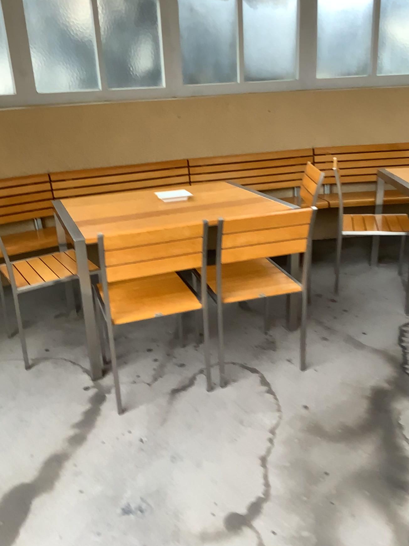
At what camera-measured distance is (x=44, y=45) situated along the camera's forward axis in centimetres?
355

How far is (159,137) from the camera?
392 centimetres

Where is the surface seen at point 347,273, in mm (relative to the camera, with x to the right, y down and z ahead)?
(1069, 7, 3727)

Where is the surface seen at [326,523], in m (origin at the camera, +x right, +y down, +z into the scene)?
(0.40, 0.82, 1.65)

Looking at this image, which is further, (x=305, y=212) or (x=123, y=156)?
(x=123, y=156)

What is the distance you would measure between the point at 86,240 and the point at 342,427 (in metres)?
1.33

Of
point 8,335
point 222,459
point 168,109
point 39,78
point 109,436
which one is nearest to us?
point 222,459

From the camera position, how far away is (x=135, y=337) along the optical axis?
2.93 meters

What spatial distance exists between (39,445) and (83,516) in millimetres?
459

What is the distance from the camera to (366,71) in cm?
418

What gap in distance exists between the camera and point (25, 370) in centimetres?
265

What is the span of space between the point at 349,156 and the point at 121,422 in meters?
2.98

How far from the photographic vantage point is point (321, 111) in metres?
4.17

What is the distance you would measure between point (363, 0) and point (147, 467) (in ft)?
12.8

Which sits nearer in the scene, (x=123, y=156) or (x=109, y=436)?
(x=109, y=436)

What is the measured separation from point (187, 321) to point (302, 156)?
1949 millimetres

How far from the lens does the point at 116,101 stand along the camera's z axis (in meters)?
3.78

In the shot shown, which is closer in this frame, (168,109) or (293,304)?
(293,304)

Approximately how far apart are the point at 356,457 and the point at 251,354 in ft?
2.97

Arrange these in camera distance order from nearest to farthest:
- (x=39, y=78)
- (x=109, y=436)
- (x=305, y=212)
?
1. (x=109, y=436)
2. (x=305, y=212)
3. (x=39, y=78)

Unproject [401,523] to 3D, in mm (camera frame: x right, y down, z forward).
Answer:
(646, 821, 1641)

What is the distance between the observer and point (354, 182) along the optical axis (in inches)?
163

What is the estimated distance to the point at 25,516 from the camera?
1735 mm
